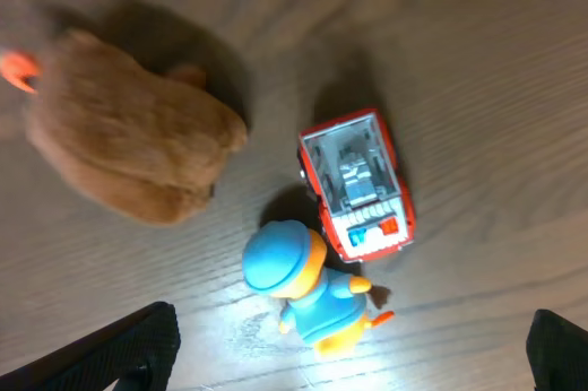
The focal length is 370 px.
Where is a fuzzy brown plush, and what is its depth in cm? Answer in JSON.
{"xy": [136, 135], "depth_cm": 17.5}
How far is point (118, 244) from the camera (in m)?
0.268
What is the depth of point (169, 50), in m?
0.237
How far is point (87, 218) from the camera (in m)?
0.262
